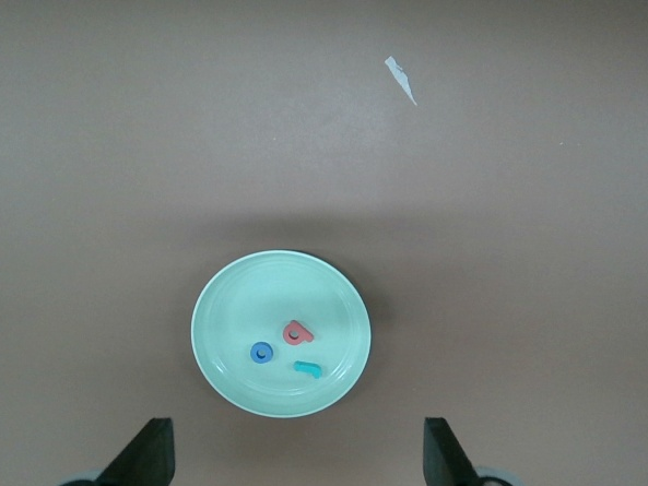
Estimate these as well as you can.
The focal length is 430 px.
Prompt: Project the fingertip-to-green plate seen at [232, 295] vector onto the approach axis: how long is it?
Response: 31.6 centimetres.

Prompt: I need to point straight at the green plate seen at [232, 295]. How much left/right, how much up/down?
Response: 9.7 centimetres to the left; 0.2 centimetres up.

